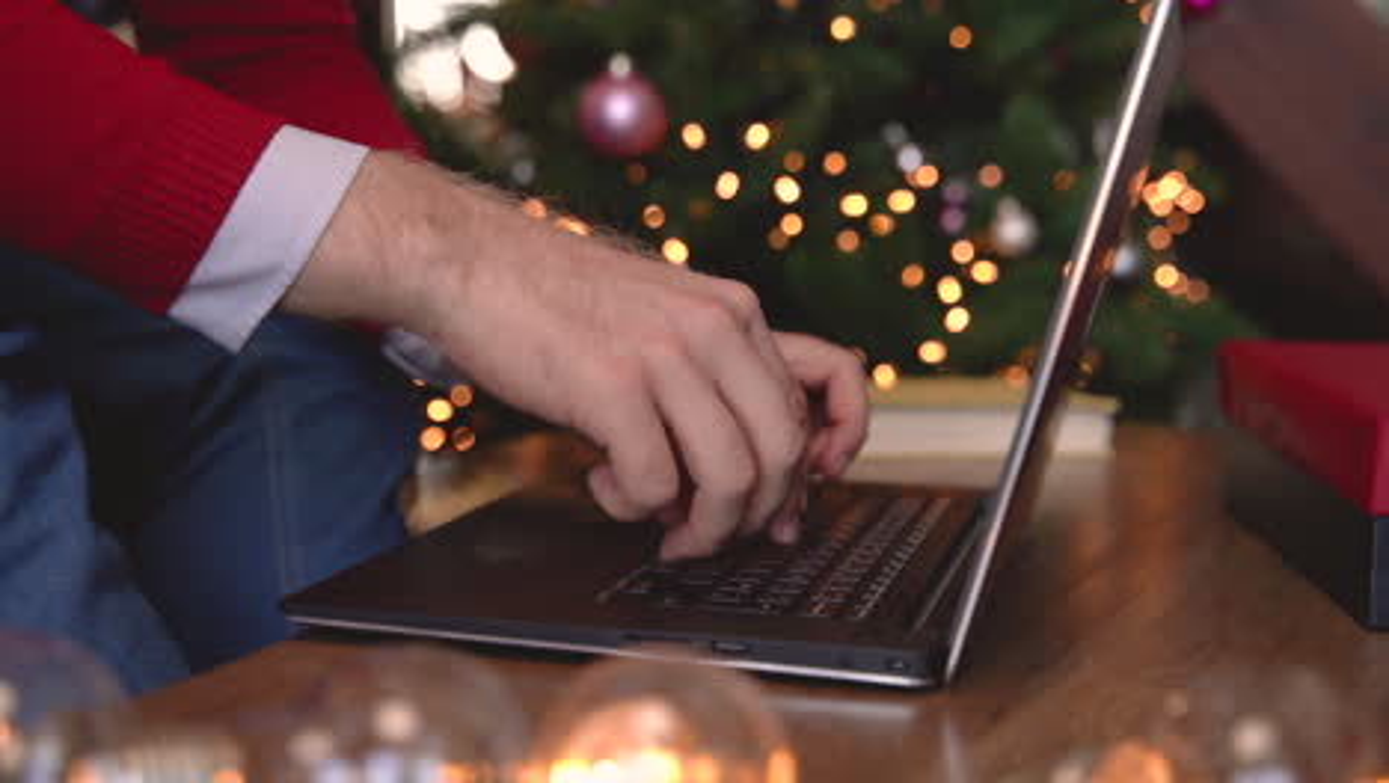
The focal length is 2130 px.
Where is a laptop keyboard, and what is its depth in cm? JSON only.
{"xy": [802, 567], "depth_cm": 90.2}
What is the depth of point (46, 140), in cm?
81.6
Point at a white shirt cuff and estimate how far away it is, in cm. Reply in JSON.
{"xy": [268, 235], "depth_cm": 83.1}
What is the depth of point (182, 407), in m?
1.123
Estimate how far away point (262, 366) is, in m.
1.142
